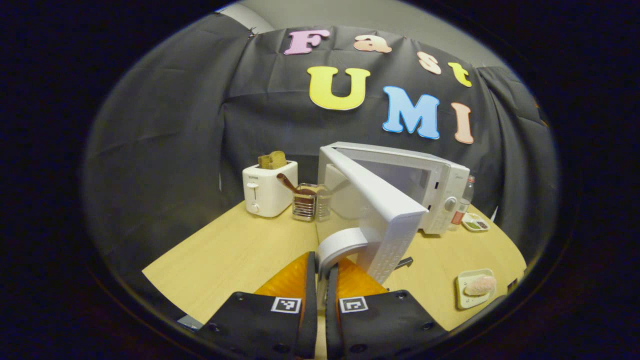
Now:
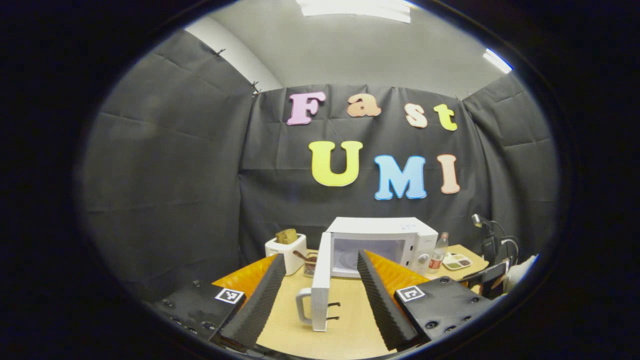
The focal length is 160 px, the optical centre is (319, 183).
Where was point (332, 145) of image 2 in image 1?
[334, 70]
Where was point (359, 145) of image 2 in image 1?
[366, 73]
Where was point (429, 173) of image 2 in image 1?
[443, 115]
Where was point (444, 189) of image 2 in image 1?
[458, 136]
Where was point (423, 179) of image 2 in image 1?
[436, 119]
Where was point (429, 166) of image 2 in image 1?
[443, 109]
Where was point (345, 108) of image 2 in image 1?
[351, 44]
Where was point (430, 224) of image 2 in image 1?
hidden
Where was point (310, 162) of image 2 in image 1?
[308, 84]
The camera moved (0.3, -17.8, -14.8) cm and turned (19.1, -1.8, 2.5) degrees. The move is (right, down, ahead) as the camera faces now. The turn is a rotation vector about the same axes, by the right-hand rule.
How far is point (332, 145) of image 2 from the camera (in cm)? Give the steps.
In image 1: (334, 70)
Lens distortion: too large to triangulate
Depth by eye ≈ 106.2 cm
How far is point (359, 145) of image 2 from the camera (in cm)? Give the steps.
In image 1: (366, 73)
Lens distortion: too large to triangulate
Depth by eye ≈ 104.4 cm
